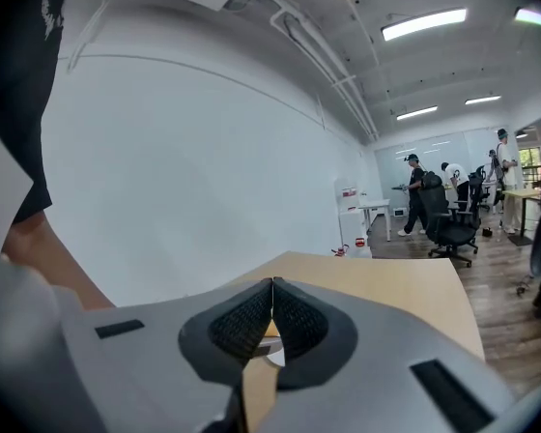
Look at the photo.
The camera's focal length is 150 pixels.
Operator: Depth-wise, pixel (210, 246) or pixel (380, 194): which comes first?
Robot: pixel (210, 246)
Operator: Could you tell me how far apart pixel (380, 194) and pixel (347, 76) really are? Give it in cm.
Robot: 360.2 centimetres
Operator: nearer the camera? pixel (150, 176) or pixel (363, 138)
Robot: pixel (150, 176)
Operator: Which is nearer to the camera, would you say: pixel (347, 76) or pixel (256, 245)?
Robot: pixel (256, 245)
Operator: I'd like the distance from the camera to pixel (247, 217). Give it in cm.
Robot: 86.7 centimetres
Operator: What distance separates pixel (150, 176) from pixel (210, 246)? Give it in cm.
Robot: 43.1 centimetres
